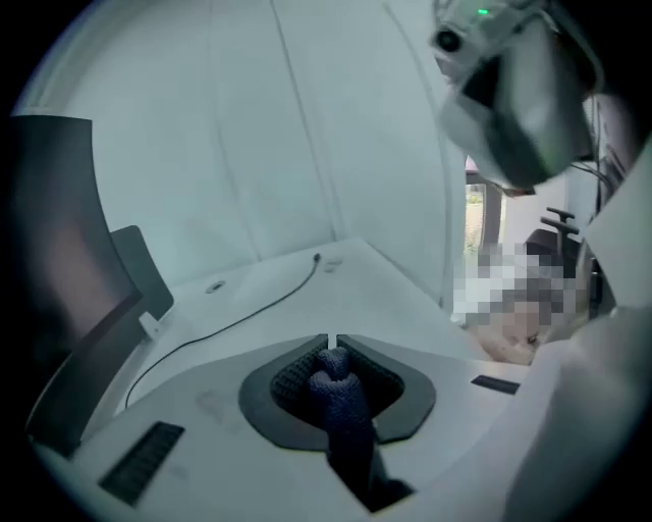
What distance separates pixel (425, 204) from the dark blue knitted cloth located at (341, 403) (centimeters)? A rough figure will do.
64
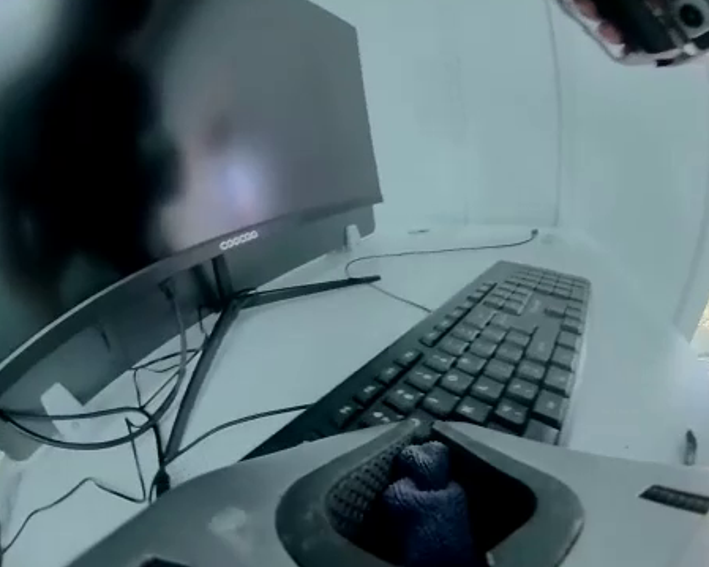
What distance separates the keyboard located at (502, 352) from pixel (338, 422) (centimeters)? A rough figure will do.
12
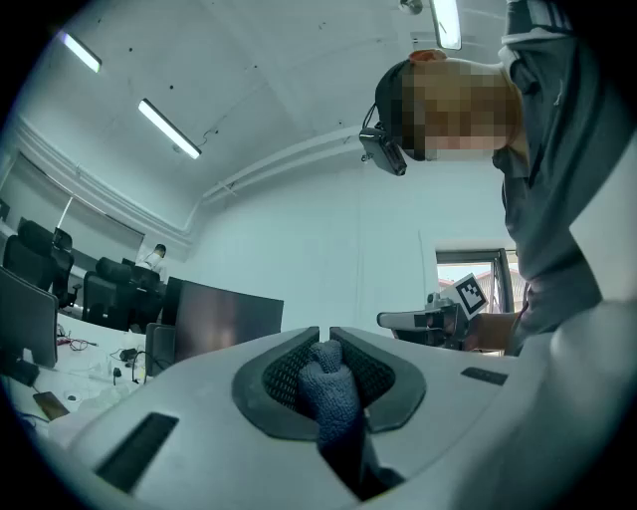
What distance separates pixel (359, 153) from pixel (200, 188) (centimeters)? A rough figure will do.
302
